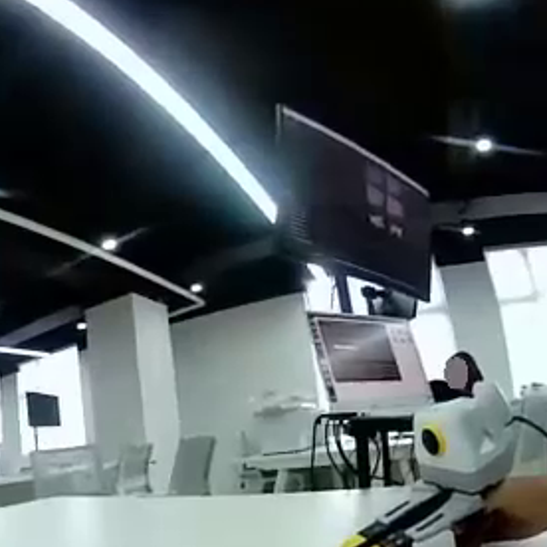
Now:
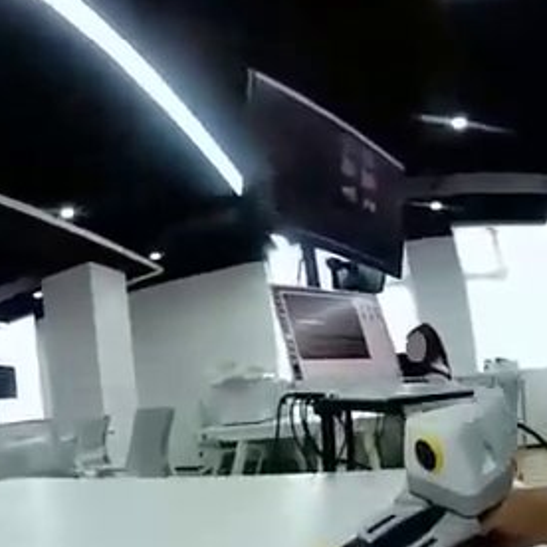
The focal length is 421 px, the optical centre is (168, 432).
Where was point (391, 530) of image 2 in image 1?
[406, 513]
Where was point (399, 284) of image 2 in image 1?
[433, 310]
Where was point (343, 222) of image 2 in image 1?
[372, 249]
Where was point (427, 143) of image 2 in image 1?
[455, 170]
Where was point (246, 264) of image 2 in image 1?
[285, 296]
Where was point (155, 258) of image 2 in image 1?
[196, 290]
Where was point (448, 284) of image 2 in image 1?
[484, 310]
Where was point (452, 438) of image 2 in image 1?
[453, 425]
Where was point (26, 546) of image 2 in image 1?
[74, 545]
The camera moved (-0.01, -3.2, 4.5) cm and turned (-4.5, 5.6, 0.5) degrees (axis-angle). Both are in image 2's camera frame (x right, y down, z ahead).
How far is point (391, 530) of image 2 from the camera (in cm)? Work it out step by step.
Same point in image 1: (406, 513)
Lens distortion: too large to triangulate
Estimated depth ≈ 26.0 cm
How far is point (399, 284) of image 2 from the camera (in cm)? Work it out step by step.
Same point in image 1: (433, 310)
Lens distortion: too large to triangulate
Estimated depth ≈ 398.0 cm
